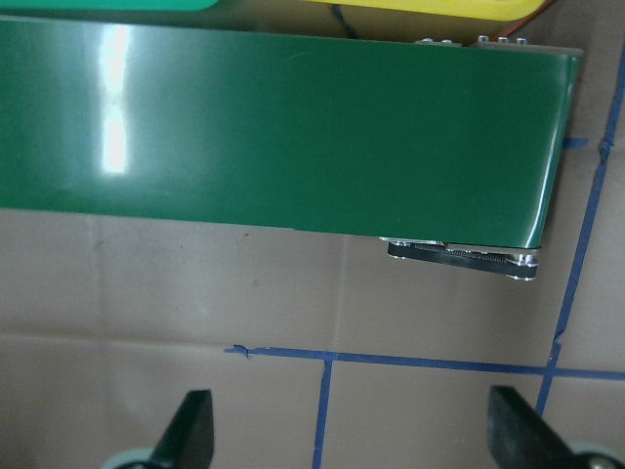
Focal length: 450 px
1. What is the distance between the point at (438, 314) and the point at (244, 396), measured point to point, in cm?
23.1 centimetres
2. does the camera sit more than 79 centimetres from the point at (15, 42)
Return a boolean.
false
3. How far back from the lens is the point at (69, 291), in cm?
46.8 centimetres
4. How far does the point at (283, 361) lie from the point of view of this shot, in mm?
488 millimetres
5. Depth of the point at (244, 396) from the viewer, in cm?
50.2 centimetres
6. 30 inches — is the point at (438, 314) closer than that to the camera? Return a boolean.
true
